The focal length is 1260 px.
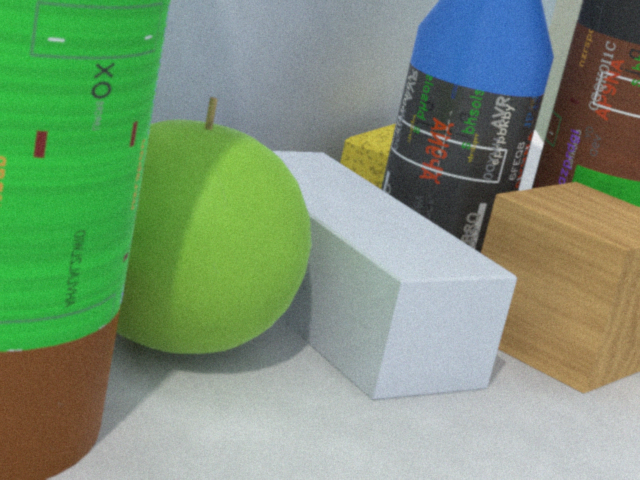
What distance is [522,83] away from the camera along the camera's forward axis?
48.6 centimetres

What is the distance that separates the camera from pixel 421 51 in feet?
1.625

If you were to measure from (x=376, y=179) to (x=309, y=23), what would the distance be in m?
0.078

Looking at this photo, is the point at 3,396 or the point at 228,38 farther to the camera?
the point at 228,38

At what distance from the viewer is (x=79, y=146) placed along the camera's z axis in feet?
0.971

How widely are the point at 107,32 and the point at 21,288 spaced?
64 millimetres

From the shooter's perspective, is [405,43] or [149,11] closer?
[149,11]

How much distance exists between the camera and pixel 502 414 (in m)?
0.423

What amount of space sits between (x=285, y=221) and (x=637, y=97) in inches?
6.93

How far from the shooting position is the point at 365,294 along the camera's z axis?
1.362 feet

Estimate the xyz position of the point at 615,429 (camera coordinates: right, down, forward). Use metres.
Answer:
(0.101, 0.065, 0.430)

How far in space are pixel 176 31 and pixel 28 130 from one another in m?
0.190

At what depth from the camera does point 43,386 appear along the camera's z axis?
317 millimetres

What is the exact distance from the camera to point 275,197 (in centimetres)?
39.2

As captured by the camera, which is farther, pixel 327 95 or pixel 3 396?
pixel 327 95

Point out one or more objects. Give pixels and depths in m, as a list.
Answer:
- block (392, 289): 0.403 m

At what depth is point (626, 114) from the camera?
49.7cm

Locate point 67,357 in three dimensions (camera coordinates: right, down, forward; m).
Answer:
(-0.064, 0.030, 0.319)
